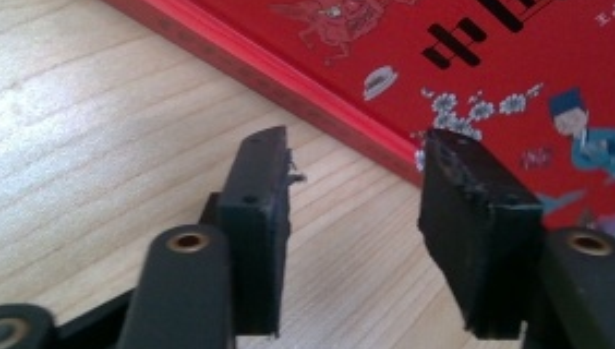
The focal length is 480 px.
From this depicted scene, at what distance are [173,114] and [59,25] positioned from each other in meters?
0.03

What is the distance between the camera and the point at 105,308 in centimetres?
6.8

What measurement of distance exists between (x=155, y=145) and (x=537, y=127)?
110 mm

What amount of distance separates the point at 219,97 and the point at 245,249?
0.07m

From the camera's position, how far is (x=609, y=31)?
0.383 ft

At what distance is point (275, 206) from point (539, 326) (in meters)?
0.04

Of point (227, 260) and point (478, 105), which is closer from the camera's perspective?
point (227, 260)

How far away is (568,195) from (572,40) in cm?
6.4

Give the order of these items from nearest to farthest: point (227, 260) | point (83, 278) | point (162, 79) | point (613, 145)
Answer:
1. point (227, 260)
2. point (83, 278)
3. point (162, 79)
4. point (613, 145)

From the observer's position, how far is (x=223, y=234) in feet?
0.24

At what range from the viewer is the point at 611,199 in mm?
162

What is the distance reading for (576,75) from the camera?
0.418 ft

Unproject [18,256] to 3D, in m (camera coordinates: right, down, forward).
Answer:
(-0.057, 0.016, 0.093)

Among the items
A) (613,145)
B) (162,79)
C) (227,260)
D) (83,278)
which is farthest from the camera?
(613,145)

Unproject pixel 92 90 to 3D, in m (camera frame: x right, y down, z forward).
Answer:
(-0.050, -0.019, 0.109)

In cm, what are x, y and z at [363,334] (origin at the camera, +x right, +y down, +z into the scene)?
(1.6, 4.6, 13.8)

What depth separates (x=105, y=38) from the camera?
11.3 cm

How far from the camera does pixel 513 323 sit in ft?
0.26

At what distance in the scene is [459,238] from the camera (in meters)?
0.08

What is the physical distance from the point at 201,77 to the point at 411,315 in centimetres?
9.6

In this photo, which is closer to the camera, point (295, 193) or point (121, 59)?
point (121, 59)

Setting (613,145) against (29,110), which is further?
(613,145)

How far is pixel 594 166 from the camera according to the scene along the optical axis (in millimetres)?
152
